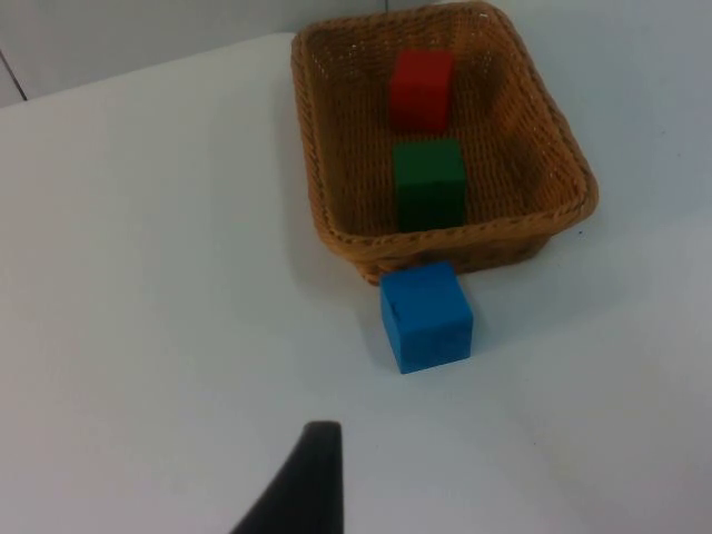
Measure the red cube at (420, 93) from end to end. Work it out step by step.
Actual span ≈ 6.7 cm
Opposite edges: (419, 130), (422, 50)
Span in pixels = √((422 - 419)² + (130 - 50)²) = 80 px
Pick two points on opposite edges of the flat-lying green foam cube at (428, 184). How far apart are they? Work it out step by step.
Actual span ≈ 4.9 cm
Opposite edges: (396, 187), (465, 182)
Span in pixels = √((465 - 396)² + (187 - 182)²) = 69 px
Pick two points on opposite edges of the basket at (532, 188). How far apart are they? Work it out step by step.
Actual span ≈ 19.8 cm
Opposite edges: (305, 158), (566, 122)
Span in pixels = √((566 - 305)² + (158 - 122)²) = 263 px
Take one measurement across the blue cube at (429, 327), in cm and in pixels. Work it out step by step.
Actual span ≈ 6.6 cm
Opposite edges: (415, 268), (439, 364)
Span in pixels = √((439 - 415)² + (364 - 268)²) = 99 px
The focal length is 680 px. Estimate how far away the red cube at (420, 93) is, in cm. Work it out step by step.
Depth = focal length · actual span / span in pixels = 680 · 6.7 / 80 = 57.0 cm
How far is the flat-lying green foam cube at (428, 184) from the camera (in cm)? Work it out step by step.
Depth = focal length · actual span / span in pixels = 680 · 4.9 / 69 = 48.3 cm
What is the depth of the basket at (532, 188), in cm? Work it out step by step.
Depth = focal length · actual span / span in pixels = 680 · 19.8 / 263 = 51.2 cm
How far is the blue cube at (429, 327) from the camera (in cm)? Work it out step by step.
Depth = focal length · actual span / span in pixels = 680 · 6.6 / 99 = 45.3 cm
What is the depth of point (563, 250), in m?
0.518
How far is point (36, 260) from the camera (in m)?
0.547
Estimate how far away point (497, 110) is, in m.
0.594
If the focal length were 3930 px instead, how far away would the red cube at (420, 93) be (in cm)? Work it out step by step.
Depth = focal length · actual span / span in pixels = 3930 · 6.7 / 80 = 329.1 cm
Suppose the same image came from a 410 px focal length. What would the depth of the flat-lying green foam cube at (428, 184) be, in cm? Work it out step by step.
Depth = focal length · actual span / span in pixels = 410 · 4.9 / 69 = 29.1 cm
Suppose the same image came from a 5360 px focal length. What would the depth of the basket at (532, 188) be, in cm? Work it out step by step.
Depth = focal length · actual span / span in pixels = 5360 · 19.8 / 263 = 403.5 cm
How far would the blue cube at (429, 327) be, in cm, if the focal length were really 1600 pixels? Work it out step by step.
Depth = focal length · actual span / span in pixels = 1600 · 6.6 / 99 = 106.7 cm
